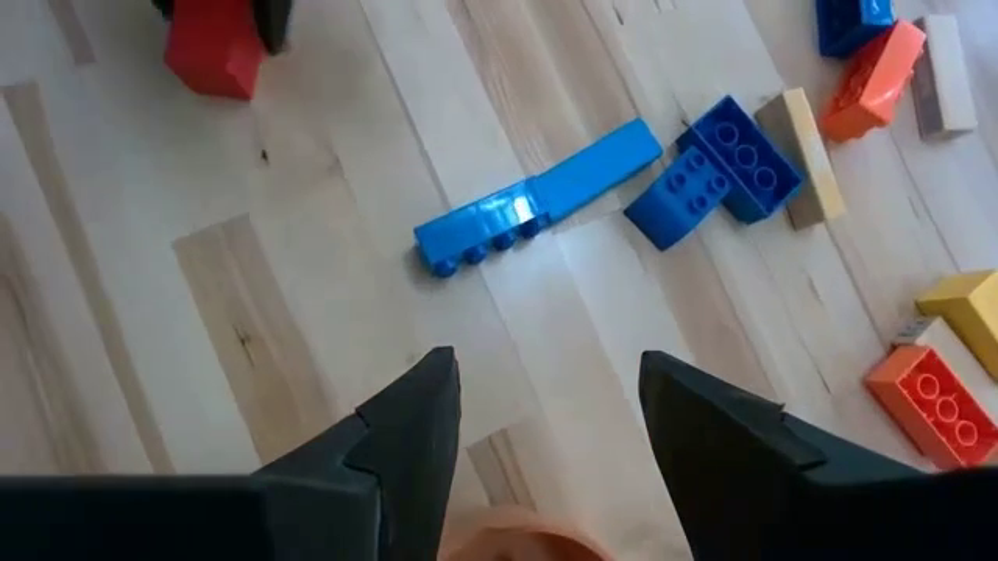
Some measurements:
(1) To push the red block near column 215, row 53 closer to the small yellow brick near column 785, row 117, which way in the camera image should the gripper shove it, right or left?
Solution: right
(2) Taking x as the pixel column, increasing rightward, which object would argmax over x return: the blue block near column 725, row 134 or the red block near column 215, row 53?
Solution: the blue block
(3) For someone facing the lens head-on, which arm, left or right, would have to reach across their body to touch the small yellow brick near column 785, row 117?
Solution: right
